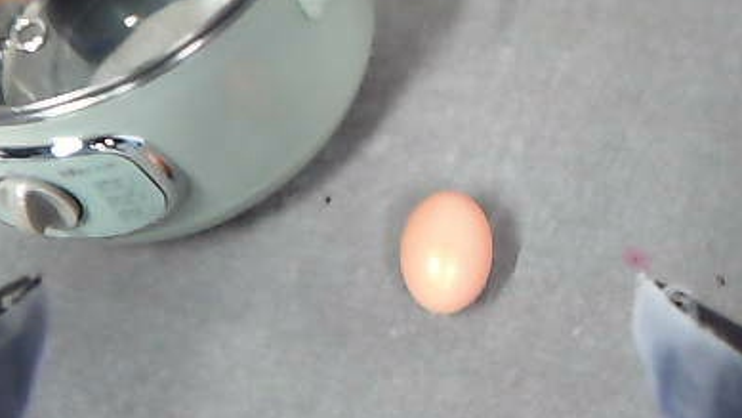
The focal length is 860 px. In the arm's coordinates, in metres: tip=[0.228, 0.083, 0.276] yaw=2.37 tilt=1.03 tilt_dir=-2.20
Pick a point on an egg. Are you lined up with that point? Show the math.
Egg: pixel (447, 235)
Spot straight below the gripper: below the image
Error right in the image ≈ -0.009 m
Error up in the image ≈ 0.137 m
Image right, in the arm's axes = (cos(yaw), sin(yaw)) = (cos(2.37), sin(2.37)) = (-0.717, 0.697)
Image up, in the arm's axes = (-sin(yaw), cos(yaw)) = (-0.697, -0.717)
Move = error right · image right + error up · image up = -0.009 · (-0.717, 0.697) + 0.137 · (-0.697, -0.717) = (-0.089, -0.105) m
Goal = tip + move = (0.228, 0.083) + (-0.089, -0.105) = (0.139, -0.022) m
Length of the move = √((-0.089)² + (-0.105)²) = 0.138 m
Lined up (within 0.02 m)? 0.138 ≥ 0.02, so no
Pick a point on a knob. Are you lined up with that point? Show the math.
Knob: pixel (39, 207)
Spot straight below the gripper: below the image
Error right in the image ≈ -0.186 m
Error up in the image ≈ 0.147 m
Image right, in the arm's axes = (cos(yaw), sin(yaw)) = (cos(2.37), sin(2.37)) = (-0.717, 0.697)
Image up, in the arm's axes = (-sin(yaw), cos(yaw)) = (-0.697, -0.717)
Move = error right · image right + error up · image up = -0.186 · (-0.717, 0.697) + 0.147 · (-0.697, -0.717) = (0.031, -0.235) m
Goal = tip + move = (0.228, 0.083) + (0.031, -0.235) = (0.259, -0.152) m
Length of the move = √(0.031² + (-0.235)²) = 0.237 m
Lined up (within 0.02 m)? 0.237 ≥ 0.02, so no
